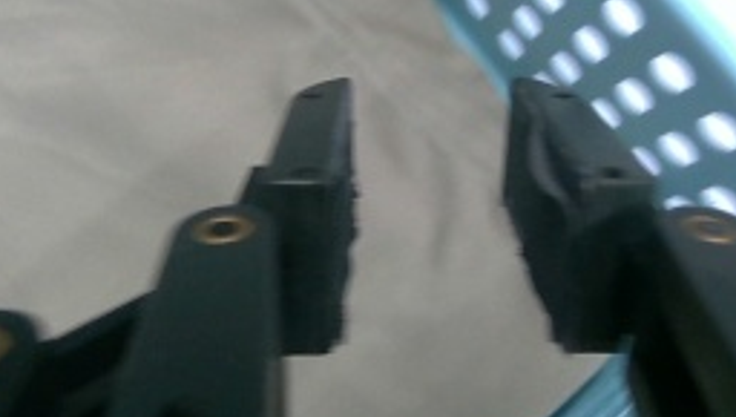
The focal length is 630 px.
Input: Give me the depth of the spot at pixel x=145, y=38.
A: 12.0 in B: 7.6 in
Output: B
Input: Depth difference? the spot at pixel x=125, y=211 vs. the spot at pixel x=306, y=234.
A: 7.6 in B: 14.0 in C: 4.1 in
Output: C
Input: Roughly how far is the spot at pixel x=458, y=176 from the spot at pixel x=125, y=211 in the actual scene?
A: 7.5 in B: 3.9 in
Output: B
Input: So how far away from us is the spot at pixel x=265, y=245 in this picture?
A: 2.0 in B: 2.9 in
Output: B
